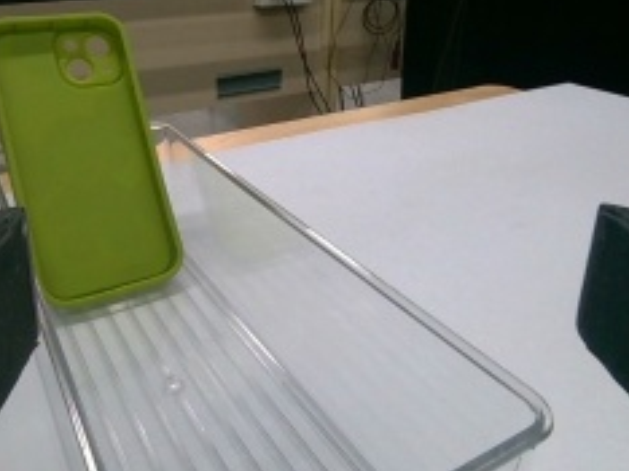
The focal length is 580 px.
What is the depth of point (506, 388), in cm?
14.0
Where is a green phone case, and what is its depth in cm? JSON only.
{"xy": [79, 160], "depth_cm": 30.8}
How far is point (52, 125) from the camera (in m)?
0.307
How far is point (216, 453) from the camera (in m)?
0.211
